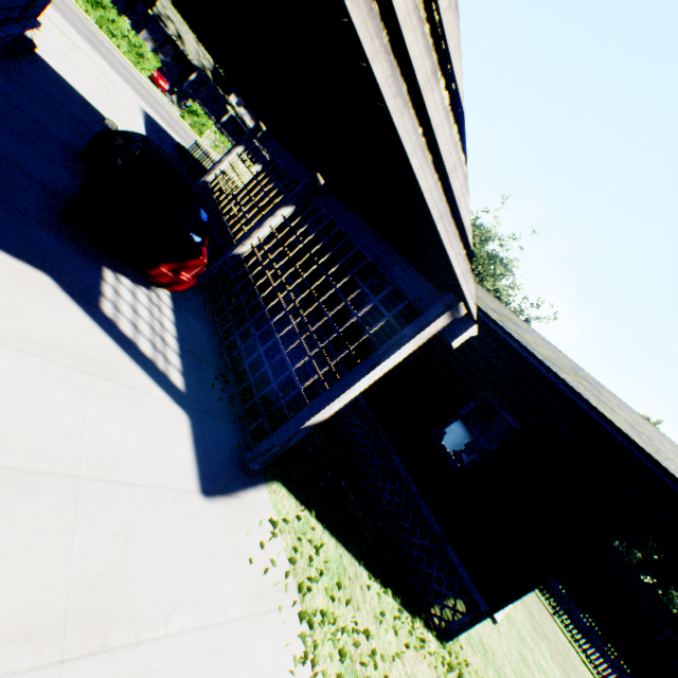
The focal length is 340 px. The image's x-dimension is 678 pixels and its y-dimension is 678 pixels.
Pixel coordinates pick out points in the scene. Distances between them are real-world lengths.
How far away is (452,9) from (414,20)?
0.26 m

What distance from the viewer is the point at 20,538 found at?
2.32m

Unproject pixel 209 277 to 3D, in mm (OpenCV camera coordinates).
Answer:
(-2998, -1432, 7832)

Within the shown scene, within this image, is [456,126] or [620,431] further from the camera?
[620,431]

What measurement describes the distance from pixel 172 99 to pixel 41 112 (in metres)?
39.0

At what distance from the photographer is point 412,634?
536cm

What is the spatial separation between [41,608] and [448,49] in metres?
4.38

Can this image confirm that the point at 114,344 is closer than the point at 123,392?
No

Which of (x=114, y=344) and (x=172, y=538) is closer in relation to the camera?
(x=172, y=538)

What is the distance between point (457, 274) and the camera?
3584 mm

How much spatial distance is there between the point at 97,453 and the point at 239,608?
2.02 metres

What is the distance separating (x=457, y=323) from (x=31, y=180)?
22.2ft

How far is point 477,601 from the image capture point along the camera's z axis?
19.3 feet

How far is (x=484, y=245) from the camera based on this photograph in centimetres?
5400

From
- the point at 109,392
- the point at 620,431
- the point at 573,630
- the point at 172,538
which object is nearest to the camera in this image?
the point at 172,538

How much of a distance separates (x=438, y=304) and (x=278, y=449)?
2.92 m

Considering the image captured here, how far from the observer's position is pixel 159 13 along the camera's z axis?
37.5 metres

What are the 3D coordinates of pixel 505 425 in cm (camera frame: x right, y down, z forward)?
(788, 407, 1600)

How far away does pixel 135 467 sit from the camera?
11.1 feet

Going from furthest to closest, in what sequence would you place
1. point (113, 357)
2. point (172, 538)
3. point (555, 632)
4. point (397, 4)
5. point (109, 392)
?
point (555, 632), point (113, 357), point (109, 392), point (172, 538), point (397, 4)

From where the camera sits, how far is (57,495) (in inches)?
105

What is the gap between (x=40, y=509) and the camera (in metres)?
2.53

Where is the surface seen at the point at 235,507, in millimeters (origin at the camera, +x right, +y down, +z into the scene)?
(-1262, 2064, 4141)
